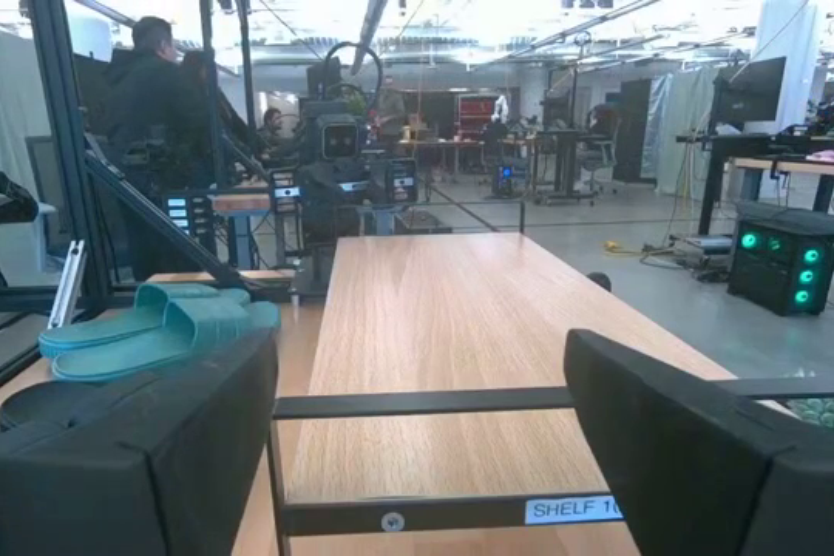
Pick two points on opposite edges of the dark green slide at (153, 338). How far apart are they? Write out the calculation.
True span ≈ 25.0 cm
Edges: (55, 374), (252, 302)
Span in pixels = √((252 − 55)² + (374 − 302)²) = 210 px
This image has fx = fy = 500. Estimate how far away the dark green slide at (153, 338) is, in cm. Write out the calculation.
Depth = focal length × true span ÷ span in pixels = 500 × 25.0 ÷ 210 = 59.5 cm
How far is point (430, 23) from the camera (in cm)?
387.1
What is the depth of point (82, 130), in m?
0.705
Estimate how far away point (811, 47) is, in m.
2.961
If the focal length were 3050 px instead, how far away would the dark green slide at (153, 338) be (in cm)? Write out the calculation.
Depth = focal length × true span ÷ span in pixels = 3050 × 25.0 ÷ 210 = 363.1 cm
